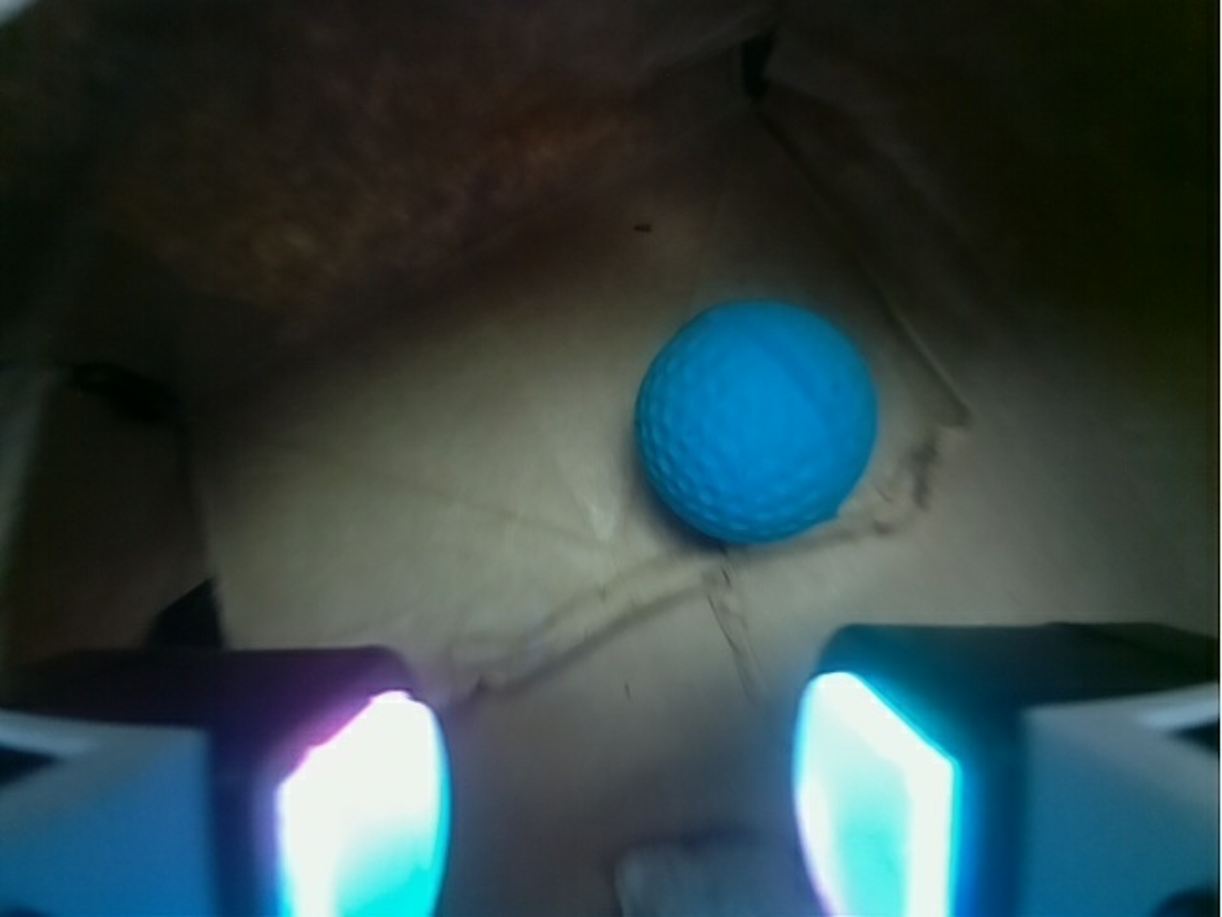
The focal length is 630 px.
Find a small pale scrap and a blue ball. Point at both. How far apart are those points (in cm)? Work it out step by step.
Small pale scrap: at (713, 883), depth ≈ 11.6 cm
Blue ball: at (755, 419), depth ≈ 10.5 cm
Offset in the image plane ≈ 8.7 cm
Depth offset = 11.6 - 10.5 = 1.1 cm
Total distance = √(offset in the image plane² + depth offset²) = √(8.7² + 1.1²) = 8.8 cm
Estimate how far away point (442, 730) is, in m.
0.126
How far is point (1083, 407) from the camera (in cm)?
11.5
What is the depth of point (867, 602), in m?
0.122
